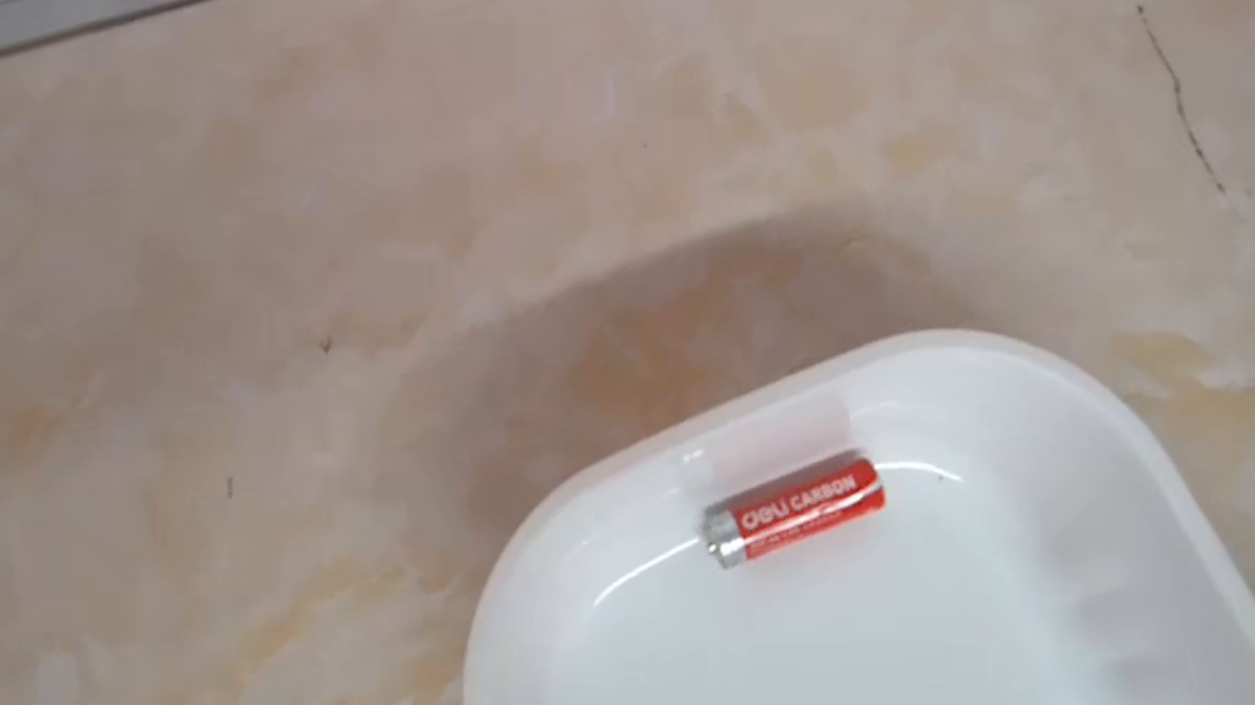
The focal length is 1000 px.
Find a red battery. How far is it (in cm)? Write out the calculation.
Location: (818, 499)
Edges: (705, 542), (877, 476)
Span in pixels = sqrt((877 - 705)^2 + (542 - 476)^2) = 184 px
Physical span: about 5.0 cm
Depth = focal length * physical span / span in pixels = 1000 * 5.0 / 184 = 27.2 cm
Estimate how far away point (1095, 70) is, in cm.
33.4
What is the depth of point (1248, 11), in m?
0.34
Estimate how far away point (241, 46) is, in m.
0.36
